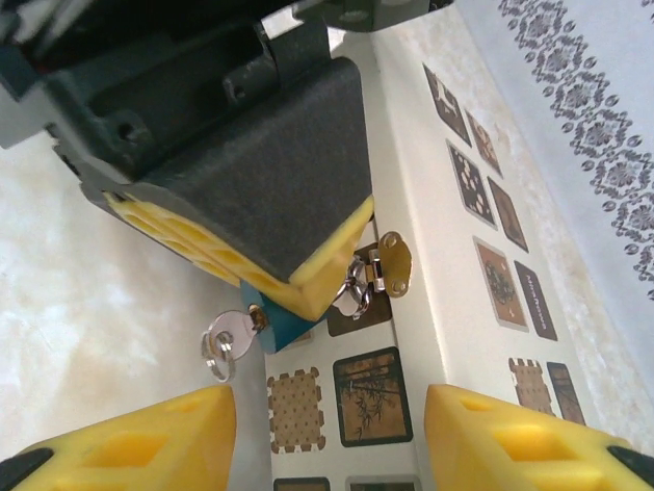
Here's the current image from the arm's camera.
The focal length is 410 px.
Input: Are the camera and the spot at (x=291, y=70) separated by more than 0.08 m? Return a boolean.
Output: True
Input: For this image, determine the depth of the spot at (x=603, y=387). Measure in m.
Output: About 0.41 m
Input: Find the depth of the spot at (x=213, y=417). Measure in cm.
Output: About 8 cm
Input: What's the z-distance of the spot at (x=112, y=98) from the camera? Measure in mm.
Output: About 70 mm
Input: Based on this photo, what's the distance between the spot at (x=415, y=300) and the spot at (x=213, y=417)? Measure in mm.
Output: About 70 mm
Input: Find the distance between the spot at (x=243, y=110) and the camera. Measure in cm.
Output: About 9 cm
